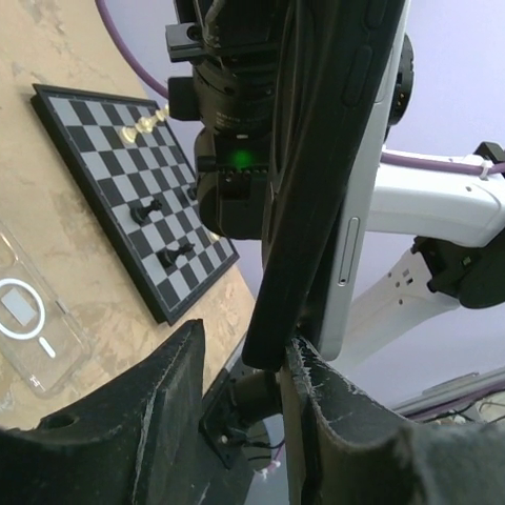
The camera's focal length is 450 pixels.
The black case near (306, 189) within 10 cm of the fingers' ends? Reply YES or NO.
YES.

